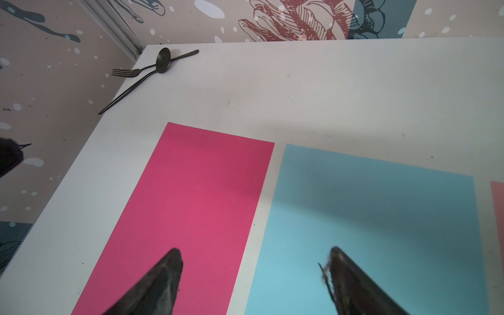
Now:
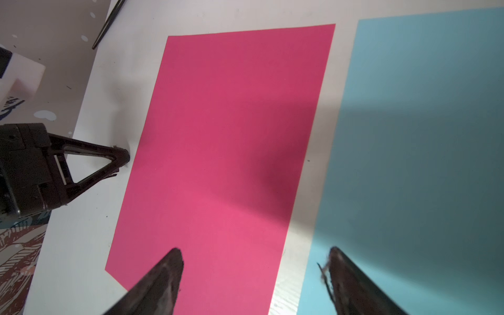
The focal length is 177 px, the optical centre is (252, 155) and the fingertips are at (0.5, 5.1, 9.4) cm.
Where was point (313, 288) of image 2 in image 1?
[260, 300]
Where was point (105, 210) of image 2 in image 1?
[81, 258]
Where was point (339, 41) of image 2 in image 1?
[276, 153]
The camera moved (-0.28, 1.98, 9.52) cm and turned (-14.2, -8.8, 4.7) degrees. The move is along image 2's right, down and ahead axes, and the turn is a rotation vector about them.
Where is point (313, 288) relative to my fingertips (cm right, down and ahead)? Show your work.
Match in image 1: (260, 300)
Lens distortion: small, but non-square pixels can throw off triangulation
Depth ≈ 13.1 cm
Right of the camera ≈ 4.5 cm
Down from the camera ≈ 9.2 cm
Offset = (right, down, depth) − fingertips = (4.5, 9.2, 13.1) − (0.5, 5.1, 9.4) = (4.0, 4.1, 3.7) cm
Between the fingers? no
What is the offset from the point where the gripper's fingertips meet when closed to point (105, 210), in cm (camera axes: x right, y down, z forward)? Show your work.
Match in image 1: (81, 258)
Lens distortion: small
Without the rotation = (81, 258) rotated by (14.2, 8.8, -4.7) degrees = (146, 208)
Parallax in x = 146 − 105 = 41 px
Pixels from centre = 146 − 252 = -106 px
Depth = (focal length × move right − pixels from centre × move ahead) ÷ parallax = (177 × (-0.28) − (-106) × 9.52) ÷ 41 = (-49.56 − (-1009.12)) ÷ 41 = 959.56 ÷ 41 = 23.4 cm
Right of the camera ≈ -19.6 cm
Down from the camera ≈ 6.8 cm
Offset = (right, down, depth) − fingertips = (-19.6, 6.8, 23.4) − (0.5, 5.1, 9.4) = (-20.1, 1.7, 14.0) cm
Between the fingers? no
